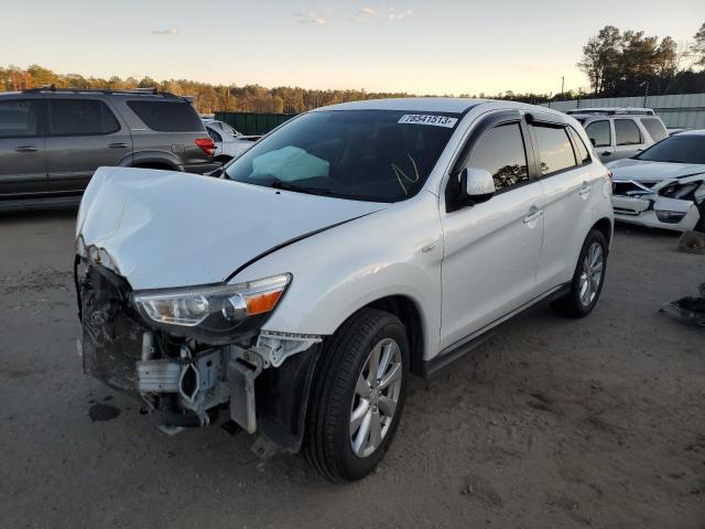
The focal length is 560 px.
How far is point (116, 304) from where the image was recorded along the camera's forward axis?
2.51 metres

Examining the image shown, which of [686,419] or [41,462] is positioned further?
[686,419]

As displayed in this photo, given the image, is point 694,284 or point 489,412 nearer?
point 489,412

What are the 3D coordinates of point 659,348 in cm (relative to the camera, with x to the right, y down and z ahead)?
(241, 66, 441)

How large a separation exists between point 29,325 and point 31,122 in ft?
15.8

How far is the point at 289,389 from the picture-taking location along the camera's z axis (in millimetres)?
2289

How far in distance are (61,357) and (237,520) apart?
7.08 feet

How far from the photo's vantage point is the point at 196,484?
268 cm

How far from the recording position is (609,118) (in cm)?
1159

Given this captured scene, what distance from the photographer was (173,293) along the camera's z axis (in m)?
2.27

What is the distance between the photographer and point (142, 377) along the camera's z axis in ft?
7.60

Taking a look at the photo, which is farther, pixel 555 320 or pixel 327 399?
pixel 555 320

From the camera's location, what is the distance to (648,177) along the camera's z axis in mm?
8742

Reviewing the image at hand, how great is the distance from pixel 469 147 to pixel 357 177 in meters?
0.69

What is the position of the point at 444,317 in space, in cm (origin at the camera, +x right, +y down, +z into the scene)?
(51, 29, 309)

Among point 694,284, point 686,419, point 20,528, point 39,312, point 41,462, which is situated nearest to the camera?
point 20,528

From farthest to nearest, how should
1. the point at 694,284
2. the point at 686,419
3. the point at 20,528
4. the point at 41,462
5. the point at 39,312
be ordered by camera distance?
the point at 694,284, the point at 39,312, the point at 686,419, the point at 41,462, the point at 20,528

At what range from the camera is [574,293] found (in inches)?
186

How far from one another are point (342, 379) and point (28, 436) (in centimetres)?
184

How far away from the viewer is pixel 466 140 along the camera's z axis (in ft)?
10.9

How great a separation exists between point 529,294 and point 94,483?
114 inches

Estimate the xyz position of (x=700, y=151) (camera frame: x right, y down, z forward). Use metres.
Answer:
(5.62, -1.83, 9.09)

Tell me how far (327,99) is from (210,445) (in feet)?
223
